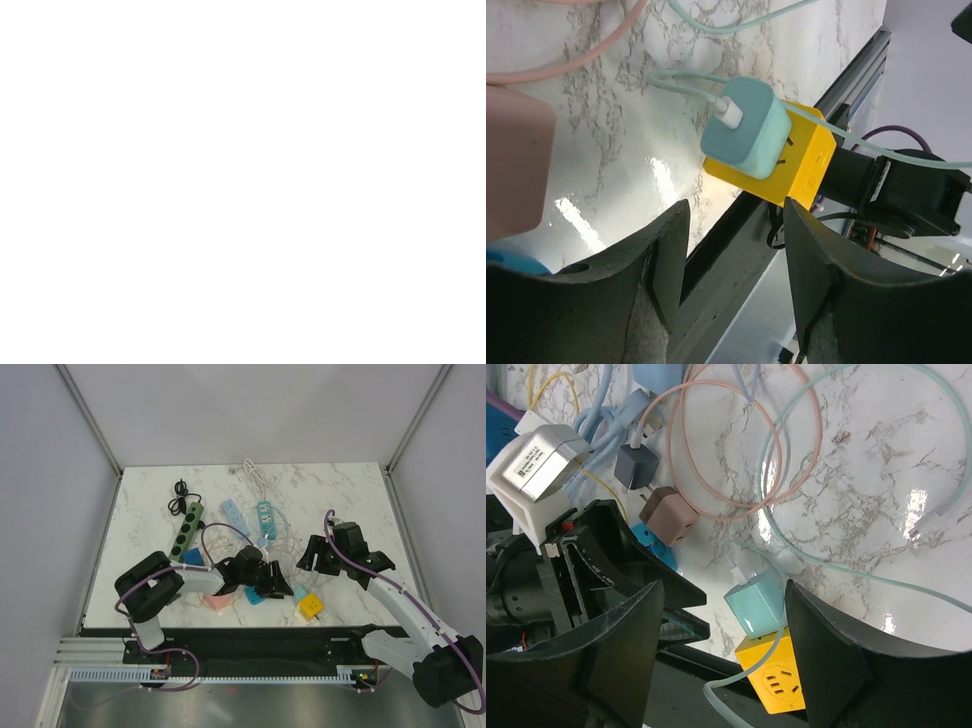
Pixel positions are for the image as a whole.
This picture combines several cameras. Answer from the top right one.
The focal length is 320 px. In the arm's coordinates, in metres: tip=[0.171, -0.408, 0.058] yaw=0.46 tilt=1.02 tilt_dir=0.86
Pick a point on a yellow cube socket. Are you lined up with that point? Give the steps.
Yellow cube socket: pixel (805, 163)
Where the gripper would land if it went straight down: (659, 176)
Gap right in the image: about 0.055 m
Gap up in the image: about -0.001 m
Image right, in the arm's axes = (cos(yaw), sin(yaw)) = (cos(0.46), sin(0.46)) = (0.896, 0.444)
Image up, in the arm's axes = (-sin(yaw), cos(yaw)) = (-0.444, 0.896)
Move = gap right * image right + gap up * image up = 0.055 * (0.896, 0.444) + (-0.001) * (-0.444, 0.896) = (0.050, 0.024) m
Goal = tip + move = (0.171, -0.408) + (0.050, 0.024) = (0.221, -0.384) m
Length of the move = sqrt(0.050^2 + 0.024^2) = 0.055 m
Lined up (within 0.02 m)? 0.055 >= 0.02, so no
